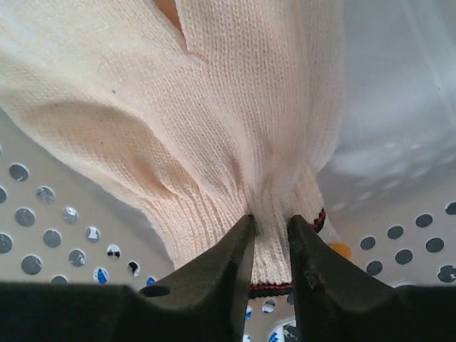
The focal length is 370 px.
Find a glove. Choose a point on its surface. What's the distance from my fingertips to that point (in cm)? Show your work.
Where the fingertips would meet: at (272, 222), depth ≈ 14.9 cm
Glove: at (212, 86), depth ≈ 12.2 cm
Forward = object depth − fingertip depth = 12.2 − 14.9 = -2.7 cm
Right of the fingertips ≈ -1.9 cm
Down from the fingertips ≈ -4.8 cm
Distance = √(forward² + right² + down²) = √((-2.7)² + (-1.9)² + (-4.8)²) = 5.8 cm
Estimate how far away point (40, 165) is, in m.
0.176
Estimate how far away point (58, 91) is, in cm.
13.6
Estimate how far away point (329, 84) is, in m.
0.138
